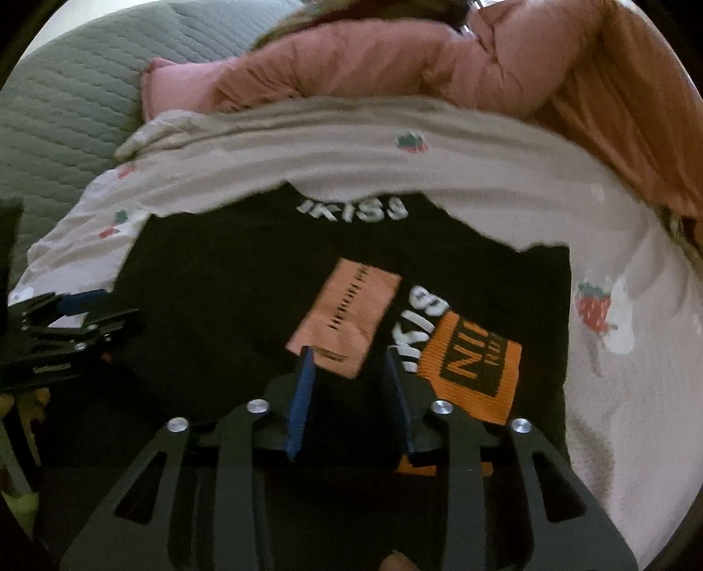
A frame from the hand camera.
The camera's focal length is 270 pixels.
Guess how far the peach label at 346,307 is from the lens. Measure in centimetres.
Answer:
Approx. 15.7 cm
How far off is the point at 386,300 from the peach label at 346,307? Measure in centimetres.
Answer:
Approx. 2.4 cm
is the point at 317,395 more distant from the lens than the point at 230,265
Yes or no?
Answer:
No
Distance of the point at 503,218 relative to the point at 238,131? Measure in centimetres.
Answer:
Approx. 45.4 cm
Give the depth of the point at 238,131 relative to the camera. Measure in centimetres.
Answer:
Approx. 40.6 cm
